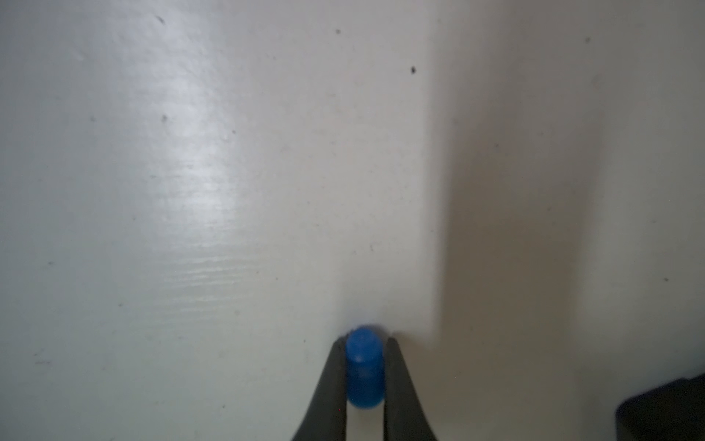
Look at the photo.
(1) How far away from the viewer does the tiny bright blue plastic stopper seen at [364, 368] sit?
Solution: 8.4 centimeters.
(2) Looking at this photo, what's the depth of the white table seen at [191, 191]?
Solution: 7.7 centimeters.
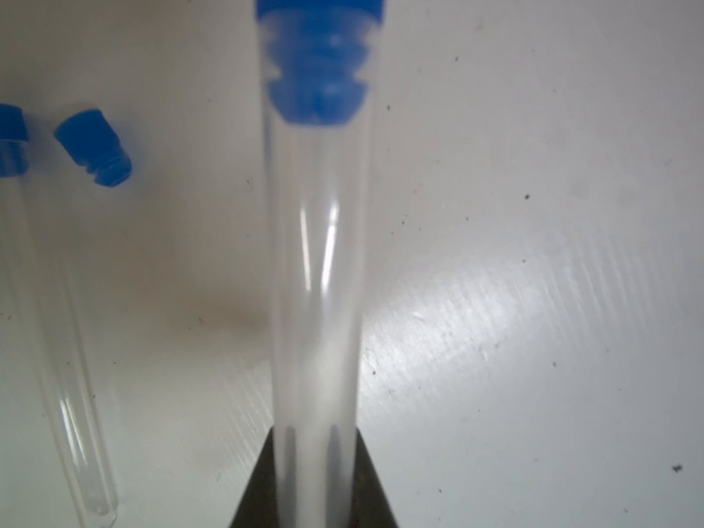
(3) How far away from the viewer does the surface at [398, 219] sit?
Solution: 12.3 centimeters.
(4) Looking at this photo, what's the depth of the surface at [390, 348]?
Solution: 13.4 centimeters.
